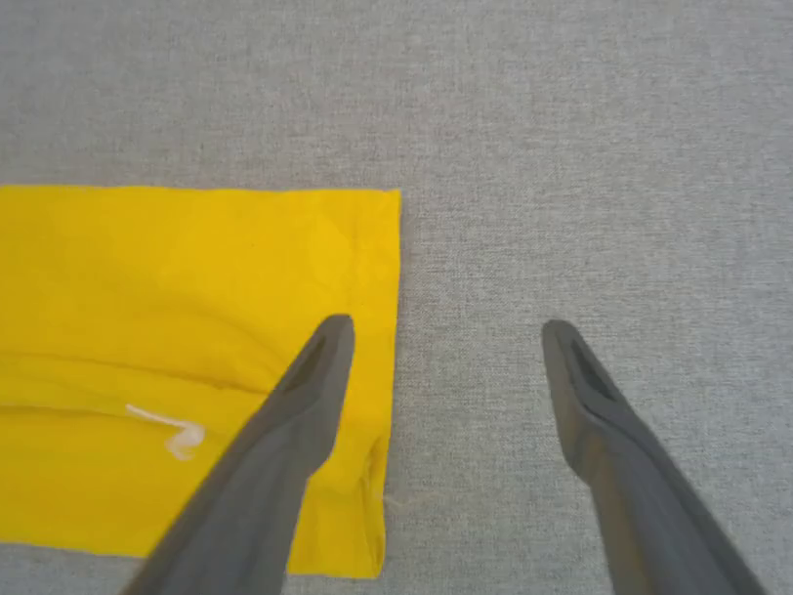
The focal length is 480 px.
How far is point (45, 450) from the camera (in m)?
0.171
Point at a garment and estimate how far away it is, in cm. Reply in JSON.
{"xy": [41, 318], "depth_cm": 17.8}
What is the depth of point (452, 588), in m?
0.160
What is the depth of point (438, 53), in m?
0.198
